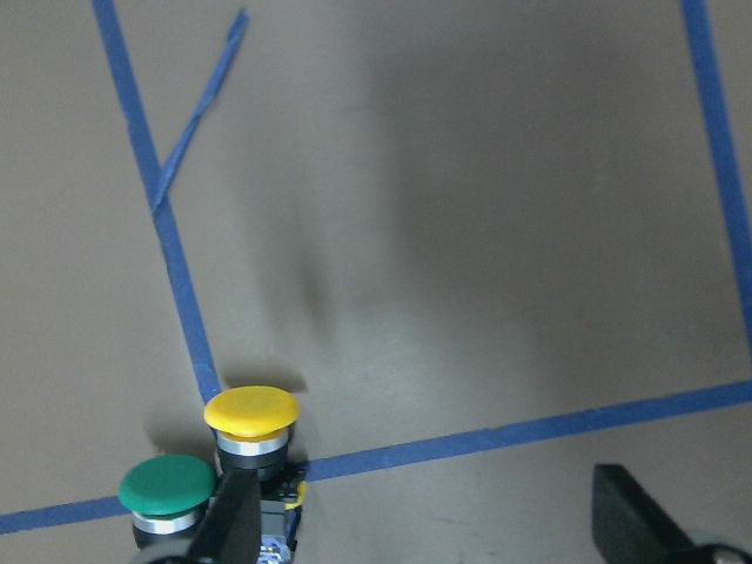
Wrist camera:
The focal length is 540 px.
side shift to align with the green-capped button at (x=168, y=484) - left: 0.10 m
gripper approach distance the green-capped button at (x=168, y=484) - 0.07 m
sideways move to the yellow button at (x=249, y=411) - left: 0.07 m
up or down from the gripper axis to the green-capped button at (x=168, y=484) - down
